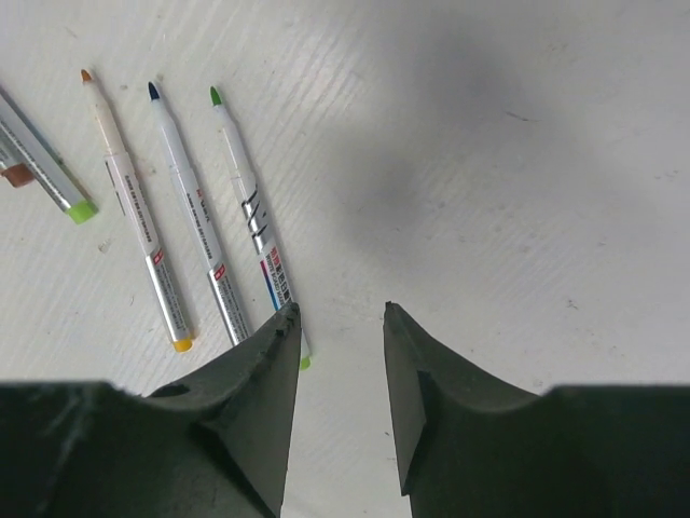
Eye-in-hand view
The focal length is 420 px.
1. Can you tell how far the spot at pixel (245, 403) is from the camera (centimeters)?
6.9 centimeters
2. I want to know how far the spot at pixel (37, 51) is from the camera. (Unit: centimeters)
16.9 centimeters
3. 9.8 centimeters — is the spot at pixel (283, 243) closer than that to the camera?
No
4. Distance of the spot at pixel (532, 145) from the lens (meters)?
0.168 meters
